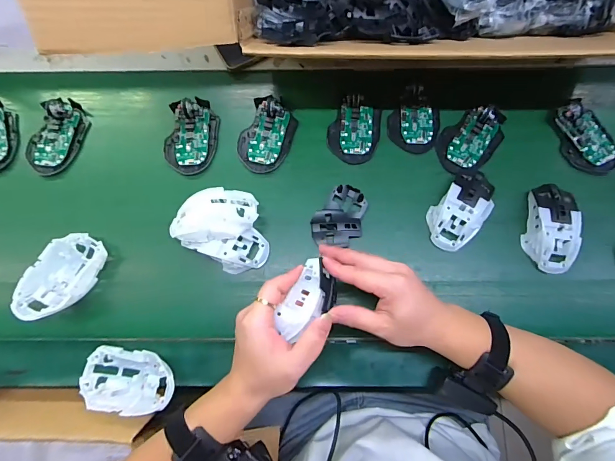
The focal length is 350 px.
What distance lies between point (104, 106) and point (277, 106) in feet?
0.875

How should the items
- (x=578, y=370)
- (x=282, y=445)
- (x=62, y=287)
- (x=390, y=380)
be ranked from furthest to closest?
(x=282, y=445) > (x=62, y=287) > (x=390, y=380) > (x=578, y=370)

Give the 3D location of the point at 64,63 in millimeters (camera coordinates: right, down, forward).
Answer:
(-376, -261, 582)

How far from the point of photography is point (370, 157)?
0.494 meters

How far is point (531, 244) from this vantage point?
0.428 metres

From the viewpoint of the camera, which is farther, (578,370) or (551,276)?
(551,276)

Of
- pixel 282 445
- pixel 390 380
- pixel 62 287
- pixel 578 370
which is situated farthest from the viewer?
pixel 282 445

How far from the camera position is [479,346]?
1.135 feet

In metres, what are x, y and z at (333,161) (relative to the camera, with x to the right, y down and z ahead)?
(0.039, -0.098, 0.497)

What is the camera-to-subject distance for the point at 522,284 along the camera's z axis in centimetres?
43.3

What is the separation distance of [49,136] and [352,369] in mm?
535

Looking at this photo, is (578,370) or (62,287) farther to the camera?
(62,287)

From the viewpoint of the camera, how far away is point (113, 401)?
420mm

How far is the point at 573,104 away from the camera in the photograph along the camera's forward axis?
0.460m

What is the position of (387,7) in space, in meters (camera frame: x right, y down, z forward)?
(0.100, -0.276, 0.427)

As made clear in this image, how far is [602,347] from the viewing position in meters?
0.405

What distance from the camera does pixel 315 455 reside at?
43.8 centimetres

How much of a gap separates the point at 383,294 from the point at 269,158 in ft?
0.850

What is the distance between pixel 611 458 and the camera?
0.940 ft

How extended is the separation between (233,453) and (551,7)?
0.637 meters

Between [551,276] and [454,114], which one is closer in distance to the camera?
[551,276]

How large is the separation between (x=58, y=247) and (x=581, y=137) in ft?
2.347

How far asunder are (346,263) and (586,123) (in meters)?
0.408
